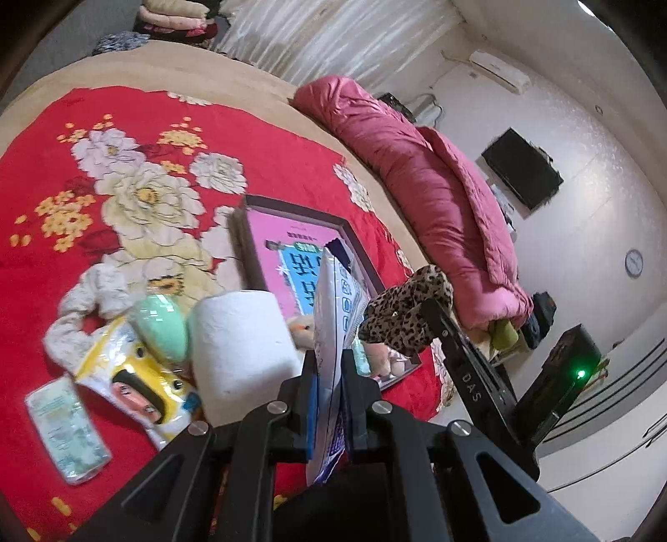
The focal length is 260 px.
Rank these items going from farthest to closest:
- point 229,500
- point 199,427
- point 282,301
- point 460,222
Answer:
point 460,222 → point 282,301 → point 199,427 → point 229,500

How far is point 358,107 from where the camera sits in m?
0.904

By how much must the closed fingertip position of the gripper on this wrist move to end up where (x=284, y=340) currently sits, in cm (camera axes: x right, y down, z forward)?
(-3.7, 0.5, 7.4)

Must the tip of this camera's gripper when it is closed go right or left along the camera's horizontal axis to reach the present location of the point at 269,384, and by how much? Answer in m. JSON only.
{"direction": "left", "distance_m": 0.043}

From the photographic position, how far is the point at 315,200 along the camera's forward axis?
0.521 meters

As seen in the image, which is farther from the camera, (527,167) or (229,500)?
(527,167)

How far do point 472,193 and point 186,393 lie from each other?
34.36 inches

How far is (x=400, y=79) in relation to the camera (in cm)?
236.3

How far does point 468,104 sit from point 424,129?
235.2 centimetres

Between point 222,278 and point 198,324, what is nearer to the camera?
point 198,324

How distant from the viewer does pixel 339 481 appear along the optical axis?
0.225m

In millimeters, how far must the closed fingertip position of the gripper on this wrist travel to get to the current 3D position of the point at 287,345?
82

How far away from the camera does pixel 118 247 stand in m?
0.202

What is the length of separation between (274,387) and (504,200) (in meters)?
2.635

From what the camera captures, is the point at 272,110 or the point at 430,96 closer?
the point at 272,110

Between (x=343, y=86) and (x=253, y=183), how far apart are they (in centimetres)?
87.1

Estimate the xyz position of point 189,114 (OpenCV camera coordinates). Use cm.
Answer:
(-31.0, -38.8, 39.7)

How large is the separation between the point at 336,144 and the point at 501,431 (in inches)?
40.58

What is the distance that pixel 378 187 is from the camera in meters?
0.888

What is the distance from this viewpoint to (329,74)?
2102 millimetres

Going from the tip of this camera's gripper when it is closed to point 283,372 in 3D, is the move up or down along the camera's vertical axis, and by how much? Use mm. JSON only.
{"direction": "down", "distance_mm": 25}

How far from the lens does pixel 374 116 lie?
0.920 meters

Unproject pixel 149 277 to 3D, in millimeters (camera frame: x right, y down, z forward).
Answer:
(-185, -14, 212)

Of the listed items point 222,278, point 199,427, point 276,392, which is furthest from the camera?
point 222,278

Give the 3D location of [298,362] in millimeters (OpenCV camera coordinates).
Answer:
(-27, 59, 206)

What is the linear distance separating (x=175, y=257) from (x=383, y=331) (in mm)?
235

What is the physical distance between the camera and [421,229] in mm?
809
